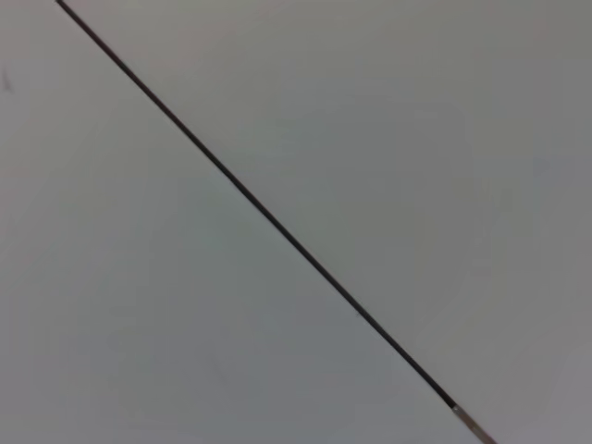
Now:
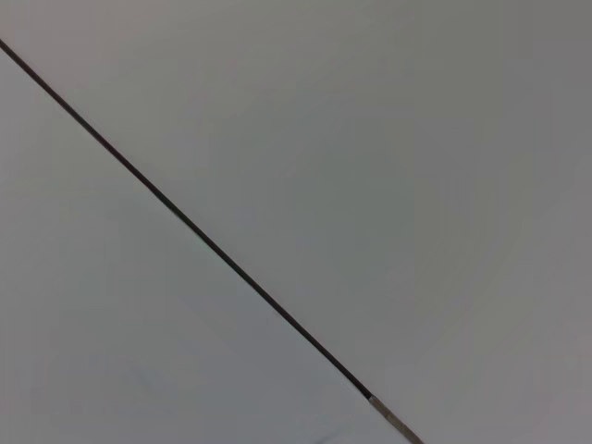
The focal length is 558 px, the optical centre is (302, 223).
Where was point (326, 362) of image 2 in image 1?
[410, 367]
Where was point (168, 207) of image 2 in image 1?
[250, 201]
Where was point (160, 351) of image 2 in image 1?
[239, 346]
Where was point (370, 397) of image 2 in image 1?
[454, 406]
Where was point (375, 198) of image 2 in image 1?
[465, 197]
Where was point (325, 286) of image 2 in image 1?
[410, 287]
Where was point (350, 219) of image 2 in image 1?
[438, 218]
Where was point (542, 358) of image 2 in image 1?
out of view
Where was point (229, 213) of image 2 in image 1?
[312, 208]
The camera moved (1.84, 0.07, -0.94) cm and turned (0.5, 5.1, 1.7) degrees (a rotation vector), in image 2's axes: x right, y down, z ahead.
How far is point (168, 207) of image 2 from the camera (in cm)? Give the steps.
Match in image 1: (250, 201)
Lens distortion: small
With the camera's turn undone = (250, 201) rotated by (-0.5, -5.1, -1.7) degrees = (199, 208)
Disparity in x = 199 − 168 = 31 px
Pixels from centre = 199 − 302 = -103 px
Depth = (focal length × move right − pixels from centre × move ahead) / disparity = (558 × 1.84 − (-103) × (-0.94)) / 31 = (1026.72 − 96.82) / 31 = 929.9 / 31 = 30.0 cm
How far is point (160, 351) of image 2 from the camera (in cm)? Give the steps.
Match in image 1: (239, 346)
Lens distortion: small
With the camera's turn undone = (239, 346) rotated by (-0.5, -5.1, -1.7) degrees = (192, 355)
Disparity in x = 192 − 160 = 32 px
Pixels from centre = 192 − 302 = -110 px
Depth = (focal length × move right − pixels from centre × move ahead) / disparity = (558 × 1.84 − (-110) × (-0.94)) / 32 = (1026.72 − 103.4) / 32 = 923.32 / 32 = 28.9 cm
